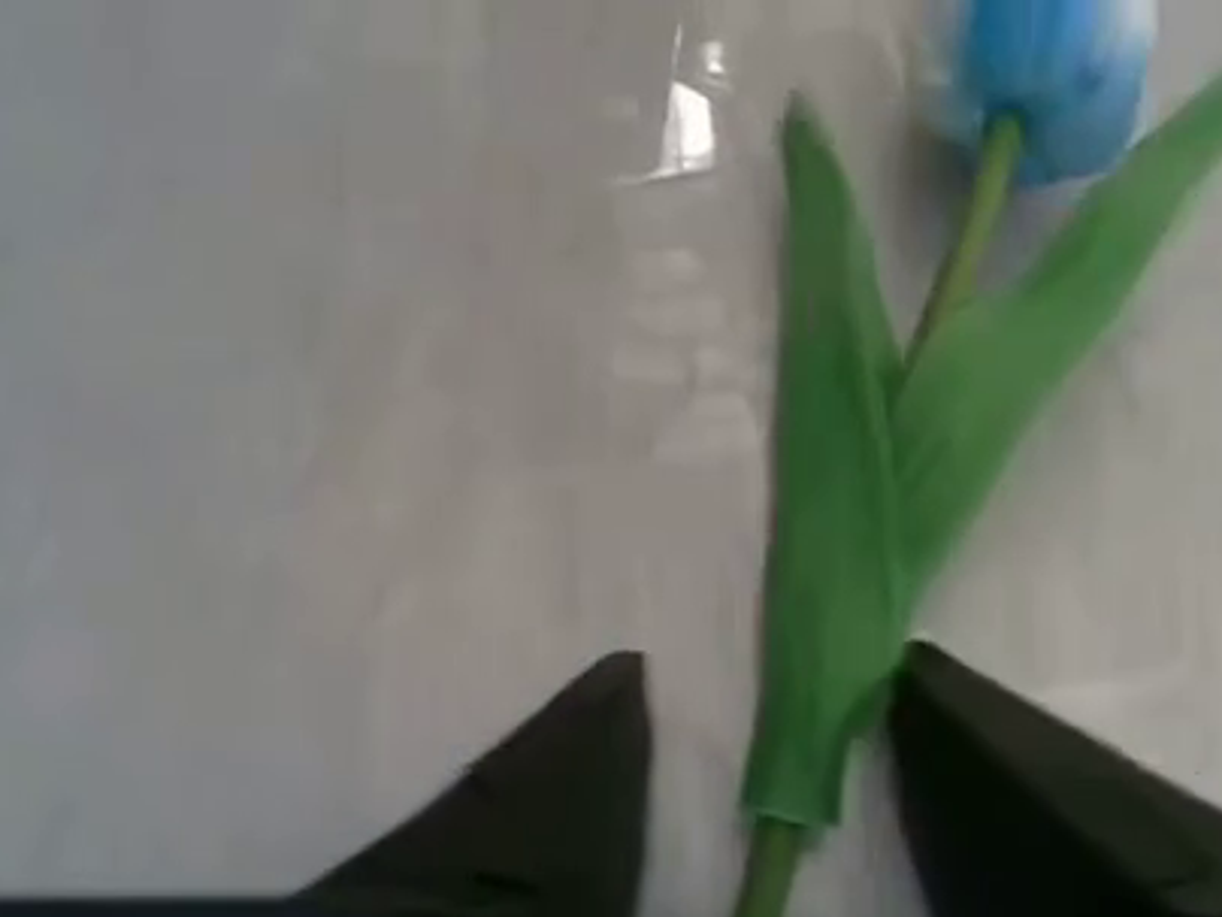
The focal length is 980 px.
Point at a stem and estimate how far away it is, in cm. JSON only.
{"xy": [1002, 134], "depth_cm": 12.0}
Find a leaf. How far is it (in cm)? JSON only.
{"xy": [1008, 346], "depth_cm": 11.6}
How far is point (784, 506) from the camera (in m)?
0.111
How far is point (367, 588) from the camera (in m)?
0.099
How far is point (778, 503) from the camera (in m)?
0.111
